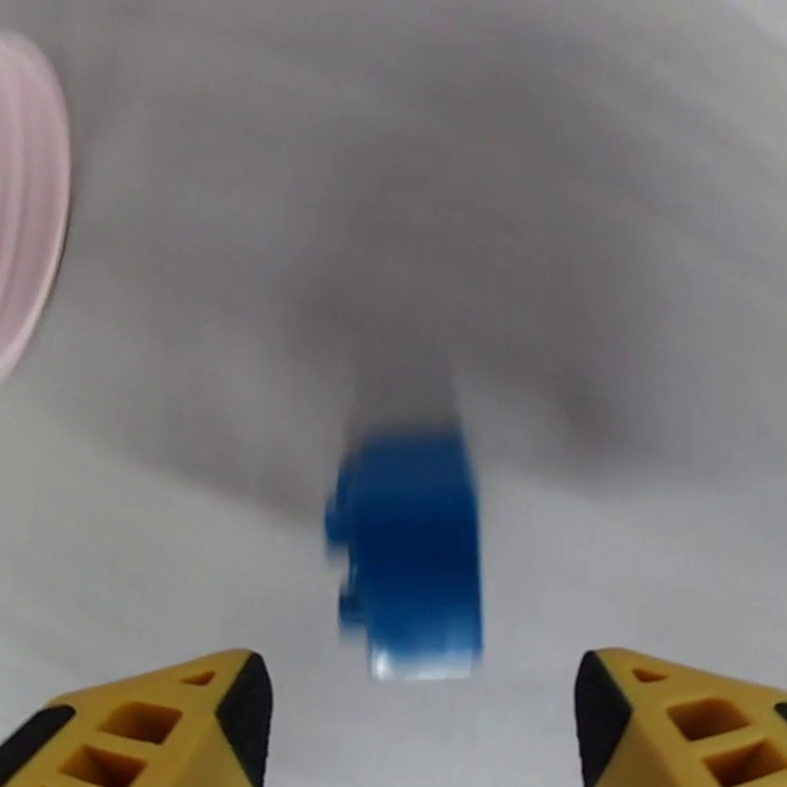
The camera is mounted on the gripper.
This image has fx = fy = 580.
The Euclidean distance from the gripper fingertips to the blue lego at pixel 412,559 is 2.7 cm.
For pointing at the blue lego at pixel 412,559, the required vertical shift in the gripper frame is up.
